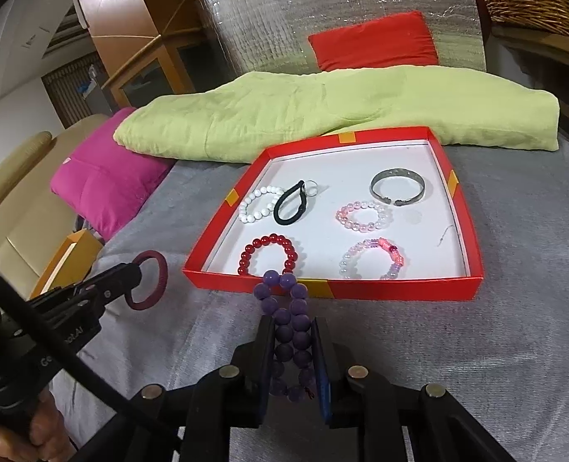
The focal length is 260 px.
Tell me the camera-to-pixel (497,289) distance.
About 14.3cm from the camera.
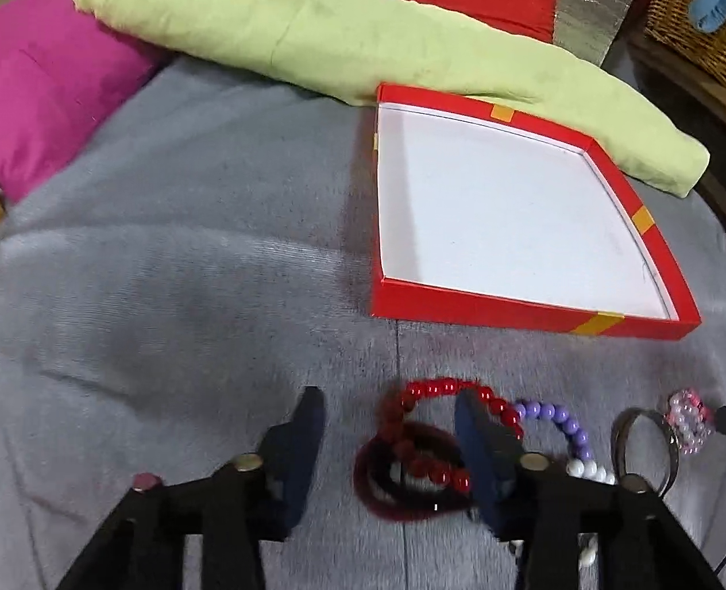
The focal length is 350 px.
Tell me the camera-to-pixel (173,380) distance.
About 14.8cm from the camera.
